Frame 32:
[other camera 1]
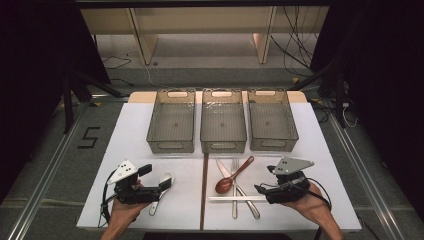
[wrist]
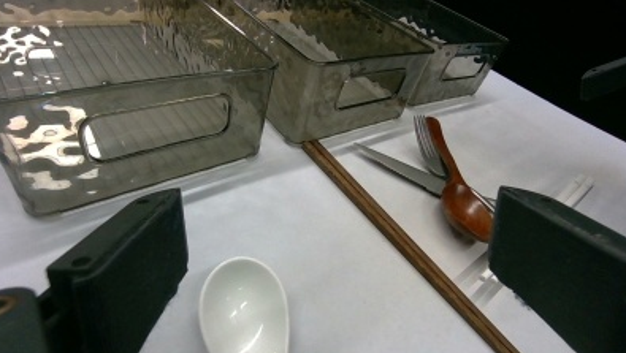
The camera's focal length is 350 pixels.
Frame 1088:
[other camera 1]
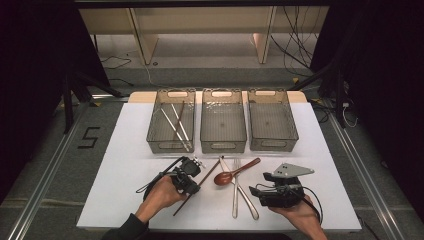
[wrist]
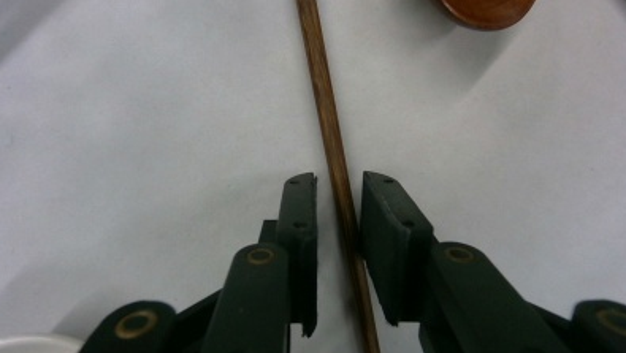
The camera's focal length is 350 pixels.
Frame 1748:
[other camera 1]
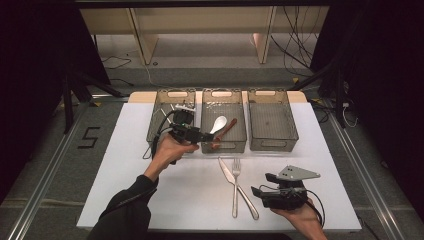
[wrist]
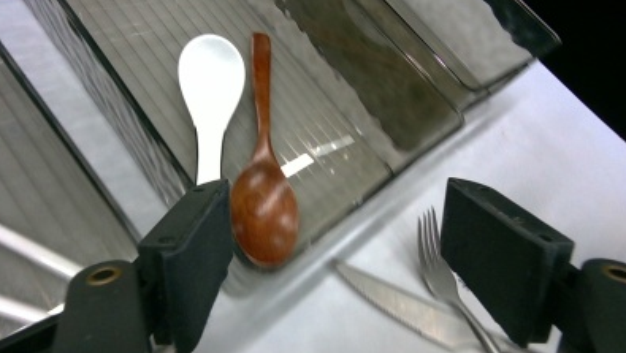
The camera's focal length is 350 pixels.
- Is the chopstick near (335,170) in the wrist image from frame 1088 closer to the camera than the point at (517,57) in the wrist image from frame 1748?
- yep
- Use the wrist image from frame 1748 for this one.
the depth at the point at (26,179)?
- 17.9 centimeters
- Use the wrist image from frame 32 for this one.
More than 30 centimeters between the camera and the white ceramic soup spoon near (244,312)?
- nope
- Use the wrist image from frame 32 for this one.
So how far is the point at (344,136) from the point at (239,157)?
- 10.6 centimeters
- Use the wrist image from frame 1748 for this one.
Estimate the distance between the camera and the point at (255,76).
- 25.0 centimeters
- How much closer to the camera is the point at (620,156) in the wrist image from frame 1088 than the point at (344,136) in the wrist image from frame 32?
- 20.1 centimeters
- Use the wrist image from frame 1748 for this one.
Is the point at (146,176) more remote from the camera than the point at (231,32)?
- nope
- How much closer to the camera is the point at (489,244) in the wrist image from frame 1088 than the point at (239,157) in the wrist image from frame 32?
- 14.4 centimeters
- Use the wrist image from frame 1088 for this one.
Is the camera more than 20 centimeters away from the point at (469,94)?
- nope
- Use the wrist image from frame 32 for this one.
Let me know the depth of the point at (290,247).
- 21.5 centimeters
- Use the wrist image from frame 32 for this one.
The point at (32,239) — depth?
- 17.7 centimeters
